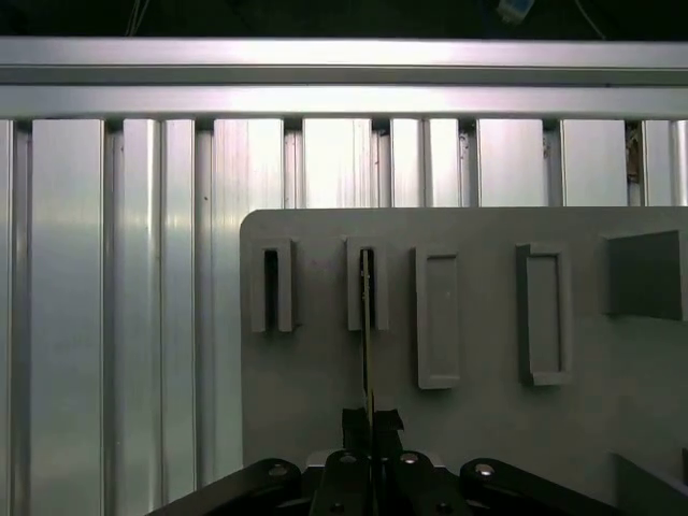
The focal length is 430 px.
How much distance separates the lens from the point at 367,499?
94 mm

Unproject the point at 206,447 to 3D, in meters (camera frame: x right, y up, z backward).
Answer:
(-0.060, -0.081, -0.186)

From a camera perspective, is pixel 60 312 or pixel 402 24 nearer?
pixel 60 312

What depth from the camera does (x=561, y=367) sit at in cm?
17.4

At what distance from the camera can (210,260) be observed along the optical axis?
7.47 inches

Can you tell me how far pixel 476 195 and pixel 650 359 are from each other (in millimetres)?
106

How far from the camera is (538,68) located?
7.73 inches

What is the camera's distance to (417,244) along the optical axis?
18.2 centimetres

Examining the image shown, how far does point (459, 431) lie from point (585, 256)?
9.4 cm

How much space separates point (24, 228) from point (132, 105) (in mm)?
73

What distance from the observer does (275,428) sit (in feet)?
0.587

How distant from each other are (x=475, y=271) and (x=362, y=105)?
90 millimetres

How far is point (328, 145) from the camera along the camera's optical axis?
0.193 m

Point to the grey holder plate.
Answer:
(313, 409)

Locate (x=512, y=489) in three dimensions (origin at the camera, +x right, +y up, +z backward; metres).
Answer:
(0.040, -0.054, -0.100)

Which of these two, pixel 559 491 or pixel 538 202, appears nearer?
pixel 559 491

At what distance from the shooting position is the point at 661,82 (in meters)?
0.200

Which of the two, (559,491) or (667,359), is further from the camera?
(667,359)
